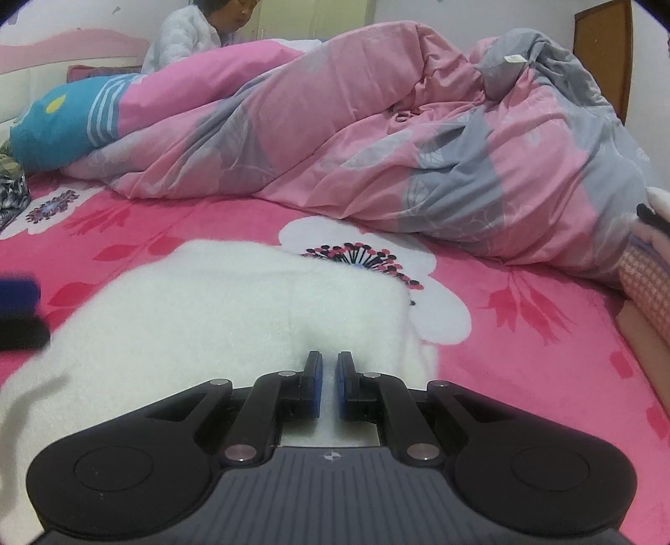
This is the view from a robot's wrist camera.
Give the depth of the garment near (230, 302) relative to the camera. (in inches) Roughly is fine. Tell me briefly. -> I'd say 7 in.
What's the distance to the spot at pixel (455, 176) from the camera position (inches)? Roughly is fine. Tell me briefly. -> Maybe 13 in.
Less than 8 in between the lens and the spot at pixel (451, 98)? -> Nope.
The spot at pixel (562, 279) — depth (inches)? Roughly is fine. Tell me briefly. -> Maybe 14 in.
Is the distance from the camera to the spot at pixel (215, 527) smaller than the distance from the camera to the spot at pixel (180, 108)? -> Yep.
Report the depth value at the spot at pixel (222, 119). (in inches) Roughly is fine. Tell me briefly. -> The spot at pixel (222, 119) sits about 15 in away.
